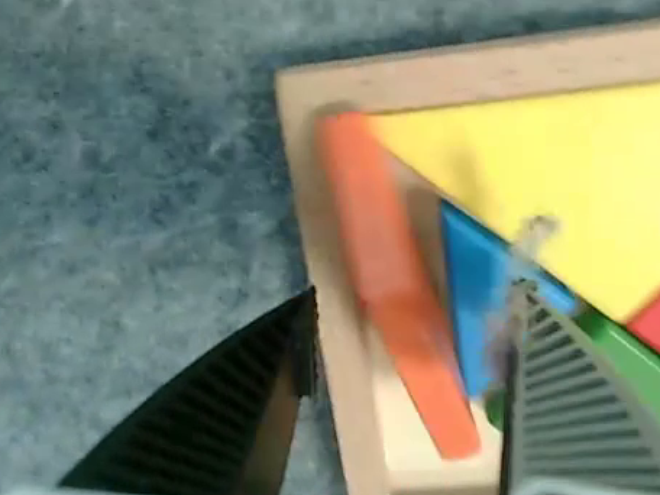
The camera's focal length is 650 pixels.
<question>How much distance separates the camera from the tray at column 482, row 70? In cm, please.</question>
<answer>11.4cm</answer>
<question>How much distance separates the camera from the spot at pixel column 172, row 123? In cm, please.</question>
<answer>13.1cm</answer>
<question>How much distance separates the camera from the spot at pixel column 414, row 353? In cm, please.</question>
<answer>13.9cm</answer>
